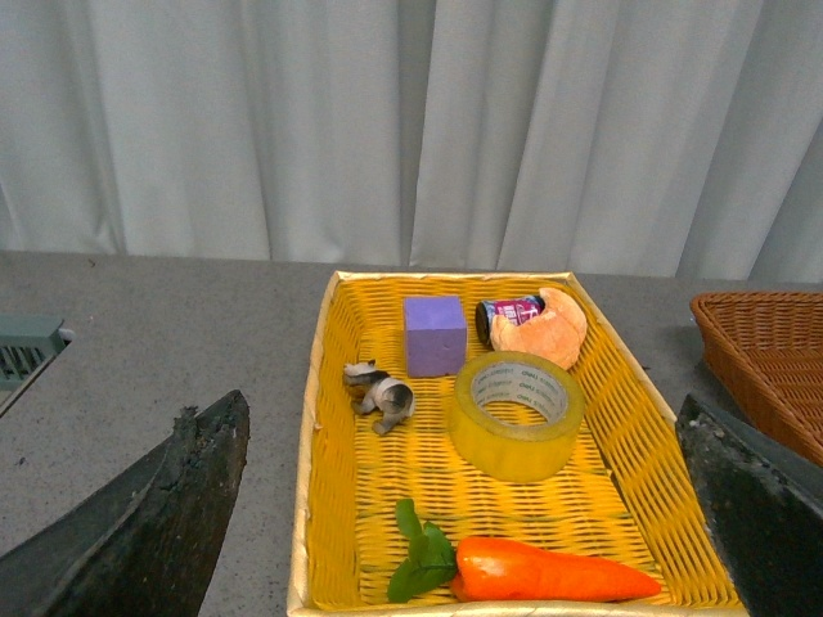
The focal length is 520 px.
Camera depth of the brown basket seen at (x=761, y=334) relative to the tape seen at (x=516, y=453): farther.
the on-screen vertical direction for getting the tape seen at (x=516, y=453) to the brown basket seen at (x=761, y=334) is up
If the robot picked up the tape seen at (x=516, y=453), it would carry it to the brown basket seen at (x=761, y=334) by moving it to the right in the frame.
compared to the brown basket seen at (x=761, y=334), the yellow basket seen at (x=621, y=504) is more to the left in this shot.
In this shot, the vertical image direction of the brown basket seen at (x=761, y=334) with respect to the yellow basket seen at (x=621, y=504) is up.
